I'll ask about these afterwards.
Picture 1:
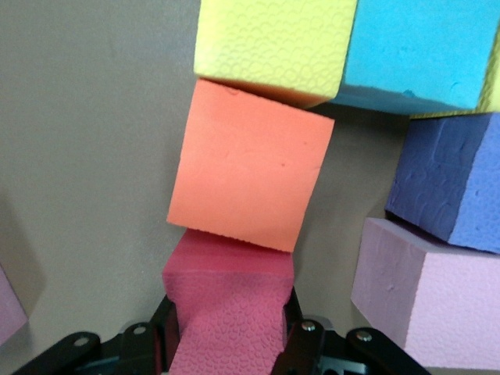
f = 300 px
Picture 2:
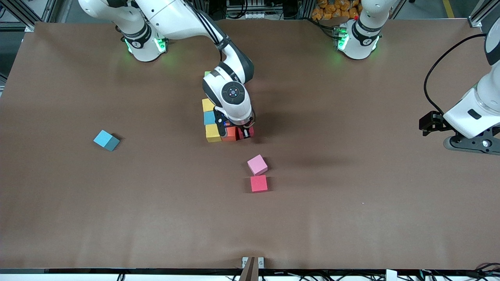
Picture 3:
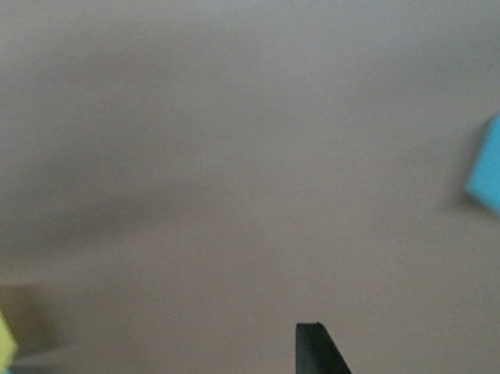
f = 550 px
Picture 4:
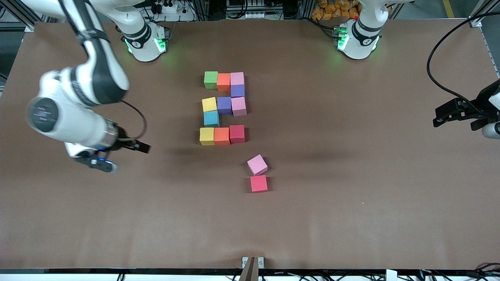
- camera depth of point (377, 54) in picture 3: 38.3 cm
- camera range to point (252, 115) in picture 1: 12.3 cm
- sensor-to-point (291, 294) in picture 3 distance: 44.3 cm
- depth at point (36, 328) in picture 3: 43.2 cm
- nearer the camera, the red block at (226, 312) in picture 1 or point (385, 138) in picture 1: the red block at (226, 312) in picture 1
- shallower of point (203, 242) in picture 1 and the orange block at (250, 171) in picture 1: the orange block at (250, 171) in picture 1
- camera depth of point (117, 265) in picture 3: 41.9 cm
